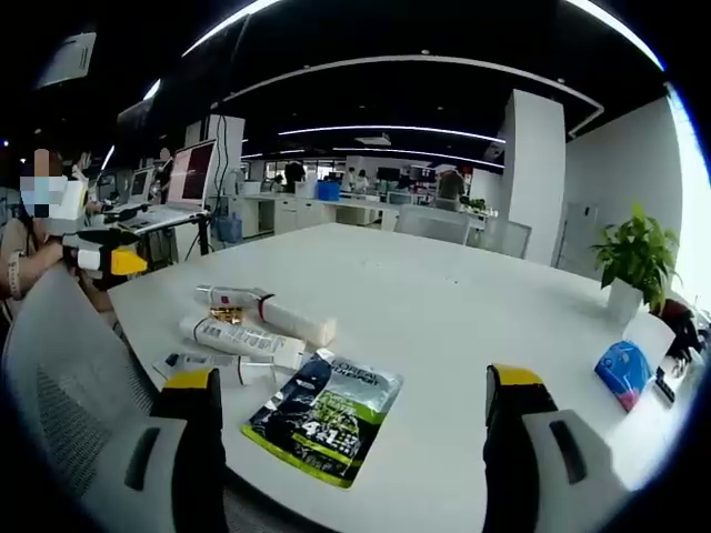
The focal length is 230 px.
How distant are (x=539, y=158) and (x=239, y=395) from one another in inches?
115.37

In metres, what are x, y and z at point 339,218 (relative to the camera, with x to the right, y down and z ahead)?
(-0.201, -0.679, 3.286)

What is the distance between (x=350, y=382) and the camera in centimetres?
24.6

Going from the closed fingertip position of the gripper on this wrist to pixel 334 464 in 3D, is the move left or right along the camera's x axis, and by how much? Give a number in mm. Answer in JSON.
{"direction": "left", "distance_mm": 27}

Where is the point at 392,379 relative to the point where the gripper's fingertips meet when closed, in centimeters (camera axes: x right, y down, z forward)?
(3.6, 8.2, 13.0)

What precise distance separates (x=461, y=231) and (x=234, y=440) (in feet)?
4.111

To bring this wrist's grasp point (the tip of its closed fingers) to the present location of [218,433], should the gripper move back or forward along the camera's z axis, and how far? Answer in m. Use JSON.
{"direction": "back", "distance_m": 0.068}

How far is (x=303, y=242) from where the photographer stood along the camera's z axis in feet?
2.785

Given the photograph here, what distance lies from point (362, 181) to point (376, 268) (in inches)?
199.02

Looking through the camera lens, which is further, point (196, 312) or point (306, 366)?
point (196, 312)

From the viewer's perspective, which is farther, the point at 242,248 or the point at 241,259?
the point at 242,248

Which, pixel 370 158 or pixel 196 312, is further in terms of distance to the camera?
pixel 370 158

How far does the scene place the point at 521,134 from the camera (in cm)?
174.6

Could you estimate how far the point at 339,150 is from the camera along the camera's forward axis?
17.905ft

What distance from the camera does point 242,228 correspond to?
349.1cm

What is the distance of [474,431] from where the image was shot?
17.5cm

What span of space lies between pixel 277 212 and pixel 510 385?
332.1 centimetres

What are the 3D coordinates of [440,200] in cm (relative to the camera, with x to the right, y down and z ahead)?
(143.3, -108.0, 357.2)

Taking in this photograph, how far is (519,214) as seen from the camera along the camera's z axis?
80.96 inches

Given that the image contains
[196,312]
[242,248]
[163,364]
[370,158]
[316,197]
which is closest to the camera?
[163,364]

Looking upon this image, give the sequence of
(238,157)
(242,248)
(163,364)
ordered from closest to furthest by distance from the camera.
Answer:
(163,364) → (242,248) → (238,157)

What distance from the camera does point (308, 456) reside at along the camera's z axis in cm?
15.1

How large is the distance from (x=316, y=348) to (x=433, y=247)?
78.7 centimetres

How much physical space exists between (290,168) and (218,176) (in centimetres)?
149.3

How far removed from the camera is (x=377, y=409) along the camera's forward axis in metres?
0.212

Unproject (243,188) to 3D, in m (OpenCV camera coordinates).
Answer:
(-1.802, -1.278, 3.404)

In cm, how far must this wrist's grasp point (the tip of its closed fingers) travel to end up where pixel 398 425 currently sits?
12.8
